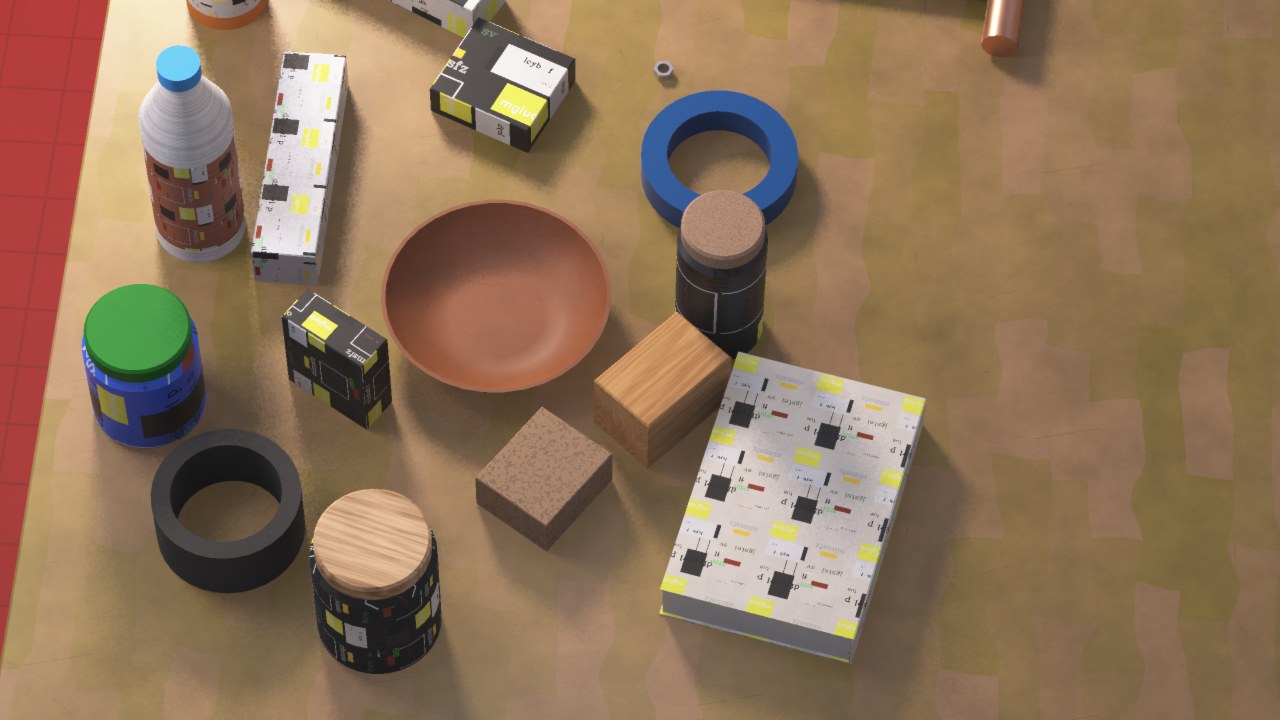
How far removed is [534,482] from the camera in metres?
2.881

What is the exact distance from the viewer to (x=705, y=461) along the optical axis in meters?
2.893

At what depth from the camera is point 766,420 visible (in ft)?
9.550

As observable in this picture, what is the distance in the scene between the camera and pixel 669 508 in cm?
291.3

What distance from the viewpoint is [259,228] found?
2989mm

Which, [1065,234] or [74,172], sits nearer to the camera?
[1065,234]

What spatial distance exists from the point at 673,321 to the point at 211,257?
1.127 ft

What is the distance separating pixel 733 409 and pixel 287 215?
35.2 centimetres

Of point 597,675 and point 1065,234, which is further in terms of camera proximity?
point 1065,234

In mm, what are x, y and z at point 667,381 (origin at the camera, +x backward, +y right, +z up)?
(-2901, 19, -15)

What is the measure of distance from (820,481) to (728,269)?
158 millimetres

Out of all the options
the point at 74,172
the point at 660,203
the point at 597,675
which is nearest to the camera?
the point at 597,675

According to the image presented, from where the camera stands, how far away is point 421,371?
9.745 ft

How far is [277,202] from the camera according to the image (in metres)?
3.001

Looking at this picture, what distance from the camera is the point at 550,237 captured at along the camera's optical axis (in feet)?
9.870

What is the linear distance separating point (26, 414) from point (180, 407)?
0.822 metres

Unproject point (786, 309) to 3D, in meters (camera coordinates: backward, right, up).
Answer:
(-3.001, 0.104, 0.036)
